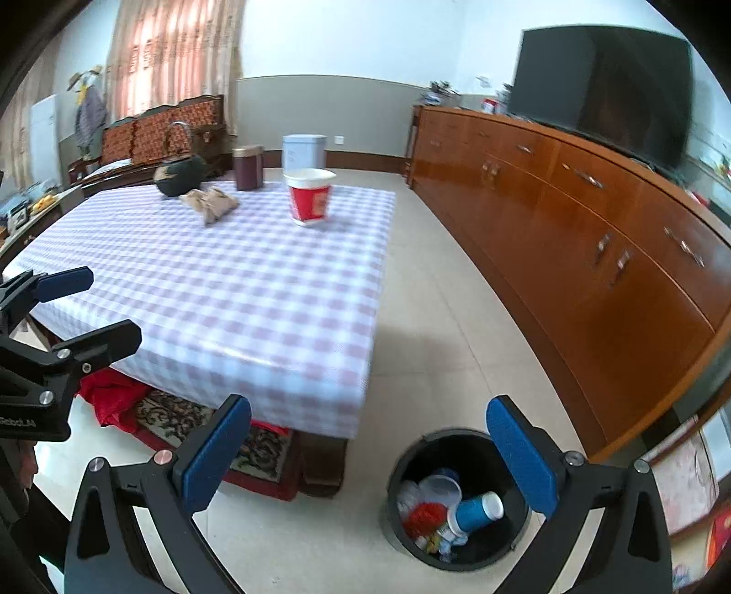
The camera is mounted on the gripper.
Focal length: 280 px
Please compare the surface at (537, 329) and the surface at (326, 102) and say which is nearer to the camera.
the surface at (537, 329)
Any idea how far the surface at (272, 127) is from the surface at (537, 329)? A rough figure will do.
approximately 2.7 metres
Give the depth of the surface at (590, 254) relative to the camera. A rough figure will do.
approximately 0.6 metres
